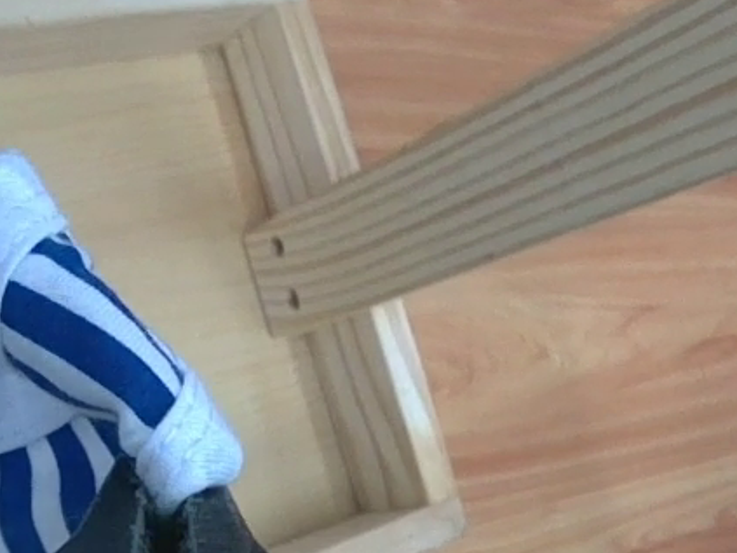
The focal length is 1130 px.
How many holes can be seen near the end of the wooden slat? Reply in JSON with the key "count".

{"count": 2}

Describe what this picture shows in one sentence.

A blue and white striped cloth is held by a dark gripper over a shallow wooden tray, with a wooden slat reaching across the tray's edge and a wood-grain surface beneath.

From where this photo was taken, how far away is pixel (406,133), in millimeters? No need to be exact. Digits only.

544

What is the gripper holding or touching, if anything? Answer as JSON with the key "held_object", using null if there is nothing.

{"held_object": "blue and white striped cloth"}

